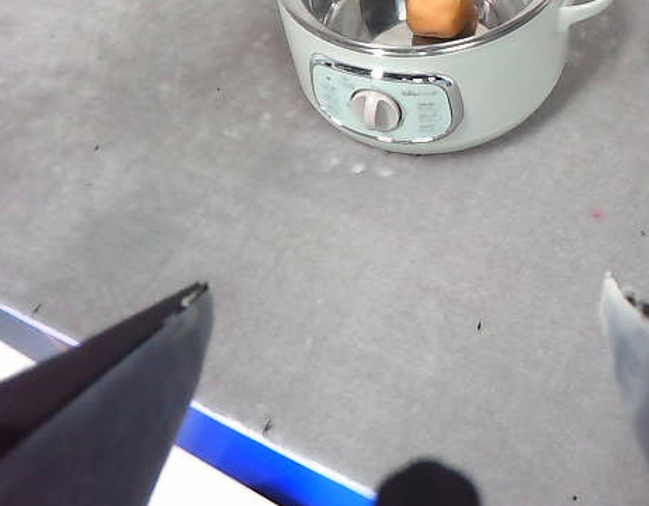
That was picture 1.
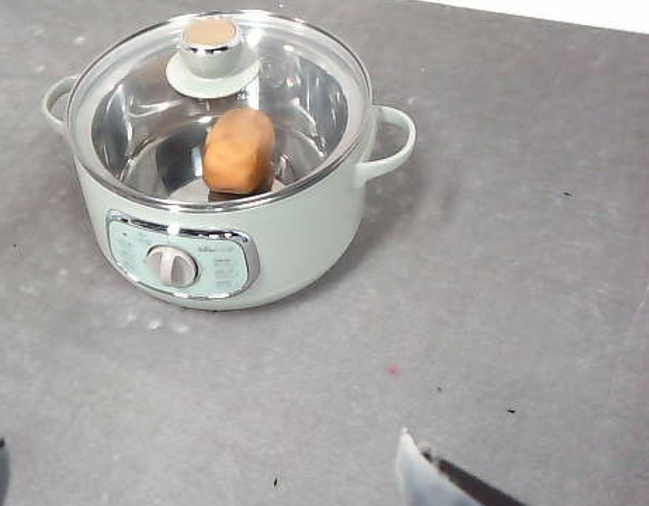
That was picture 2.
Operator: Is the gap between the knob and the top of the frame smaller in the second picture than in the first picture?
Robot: no
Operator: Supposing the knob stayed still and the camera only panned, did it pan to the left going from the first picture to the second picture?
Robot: no
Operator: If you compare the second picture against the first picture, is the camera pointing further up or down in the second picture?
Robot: up
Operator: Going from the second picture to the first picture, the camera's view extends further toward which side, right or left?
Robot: left
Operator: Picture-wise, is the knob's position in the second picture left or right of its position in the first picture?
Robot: left
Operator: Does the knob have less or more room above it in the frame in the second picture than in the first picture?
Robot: more
